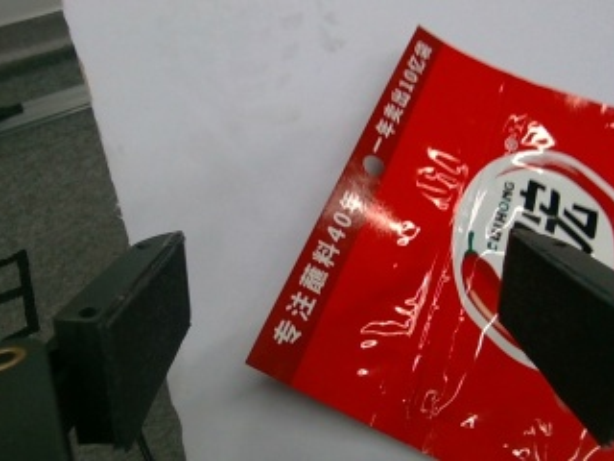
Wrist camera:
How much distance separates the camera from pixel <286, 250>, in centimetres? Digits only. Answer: 15.4
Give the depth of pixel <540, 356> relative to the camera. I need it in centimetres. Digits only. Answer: 8.5
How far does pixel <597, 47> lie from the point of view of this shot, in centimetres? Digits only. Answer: 20.9
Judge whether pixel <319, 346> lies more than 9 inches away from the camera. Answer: no
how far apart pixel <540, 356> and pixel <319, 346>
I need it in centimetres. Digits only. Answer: 6.4
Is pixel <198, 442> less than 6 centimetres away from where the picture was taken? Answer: no
